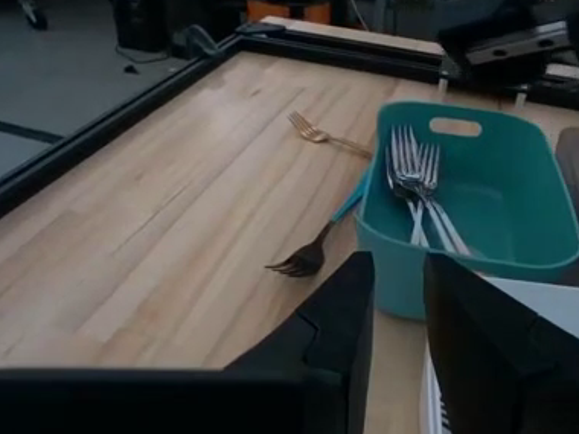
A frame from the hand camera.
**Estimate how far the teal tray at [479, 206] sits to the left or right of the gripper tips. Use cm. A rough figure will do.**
10 right

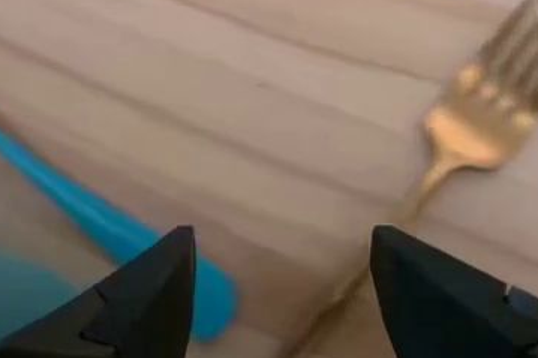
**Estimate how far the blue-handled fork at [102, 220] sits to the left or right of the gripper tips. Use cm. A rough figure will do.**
6 left

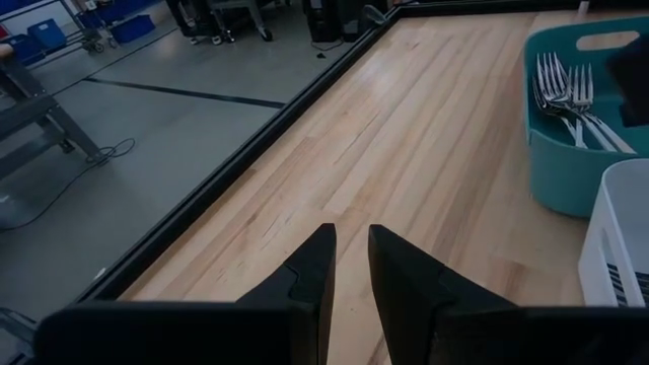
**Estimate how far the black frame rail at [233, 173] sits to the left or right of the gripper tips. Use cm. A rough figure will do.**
13 left

